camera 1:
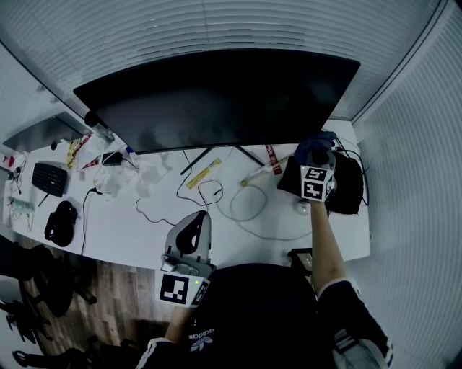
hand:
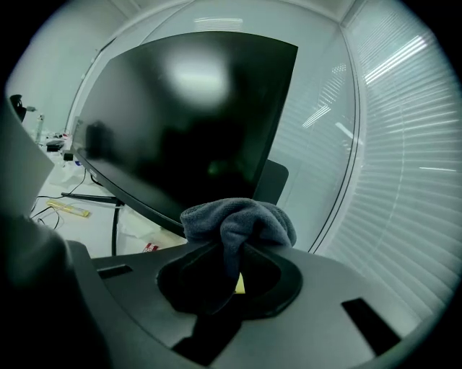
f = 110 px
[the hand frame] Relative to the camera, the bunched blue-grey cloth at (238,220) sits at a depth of 8.4 cm.
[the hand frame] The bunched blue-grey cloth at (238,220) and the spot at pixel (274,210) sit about 3.1 cm from each other.
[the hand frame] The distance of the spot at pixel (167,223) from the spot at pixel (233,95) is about 18.8 cm.
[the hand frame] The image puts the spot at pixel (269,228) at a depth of 7.8 cm.
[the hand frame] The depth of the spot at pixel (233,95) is 10.6 cm.
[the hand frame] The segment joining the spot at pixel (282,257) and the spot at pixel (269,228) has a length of 2.3 cm.
